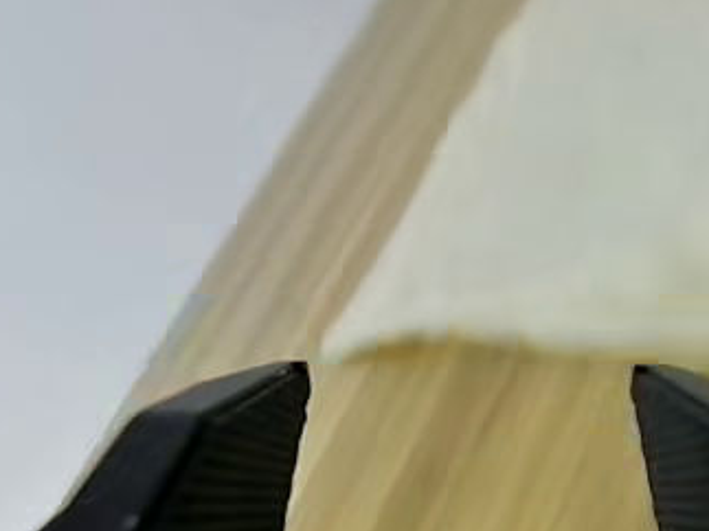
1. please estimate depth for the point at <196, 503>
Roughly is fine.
about 7 cm
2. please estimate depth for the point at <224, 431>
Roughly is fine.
about 8 cm
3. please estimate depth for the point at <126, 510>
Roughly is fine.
about 6 cm
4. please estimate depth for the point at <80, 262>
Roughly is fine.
about 62 cm
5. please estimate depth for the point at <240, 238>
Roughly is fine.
about 67 cm
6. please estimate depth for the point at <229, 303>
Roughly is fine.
about 58 cm
